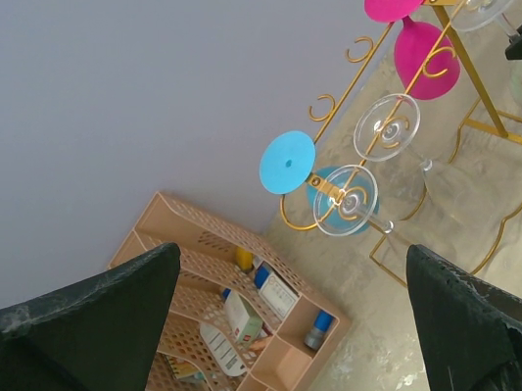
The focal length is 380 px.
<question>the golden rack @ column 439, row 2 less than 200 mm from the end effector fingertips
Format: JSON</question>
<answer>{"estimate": false}</answer>
